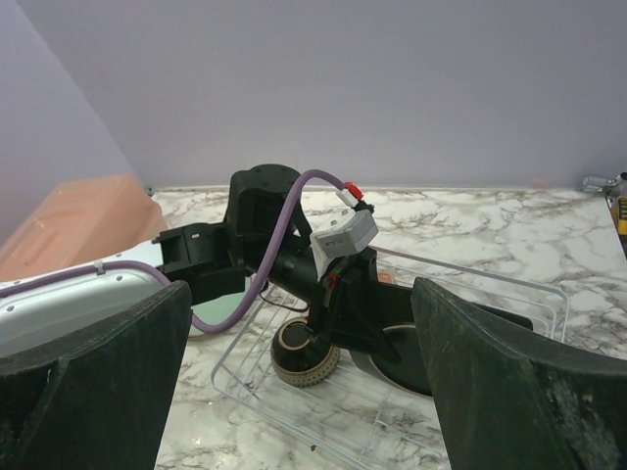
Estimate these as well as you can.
Query: Find the distance between pixel (78,359) and the camera. I need it in centimeters. A rough figure will do.
Result: 8 cm
Query: From the viewpoint of this shot, is pixel (128,52) under 200 cm away?
Result: yes
Query: What depth would a depth sensor at the camera report for pixel (376,88)? I need it in centimeters. A rough figure will do.
Result: 75 cm
Query: How far from the camera would you say pixel (238,31) is? I need it in centimeters. A rough figure will do.
Result: 74 cm
